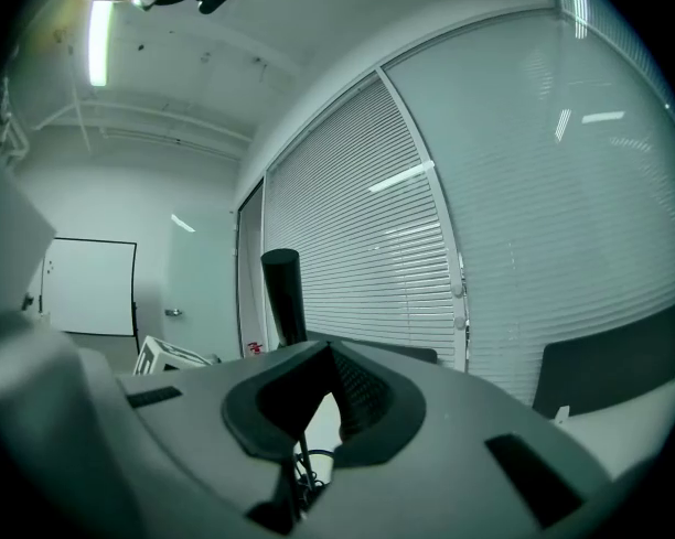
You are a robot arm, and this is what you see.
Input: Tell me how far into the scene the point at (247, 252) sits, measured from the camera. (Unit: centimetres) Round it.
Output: about 199 cm
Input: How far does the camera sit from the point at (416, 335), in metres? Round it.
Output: about 0.51 m
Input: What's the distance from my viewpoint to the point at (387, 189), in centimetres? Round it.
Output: about 59 cm
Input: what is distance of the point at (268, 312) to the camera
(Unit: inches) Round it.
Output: about 46 in
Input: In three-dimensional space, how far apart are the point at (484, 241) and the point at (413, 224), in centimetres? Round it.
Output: about 23 cm
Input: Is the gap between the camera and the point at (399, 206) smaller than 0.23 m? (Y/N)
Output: N
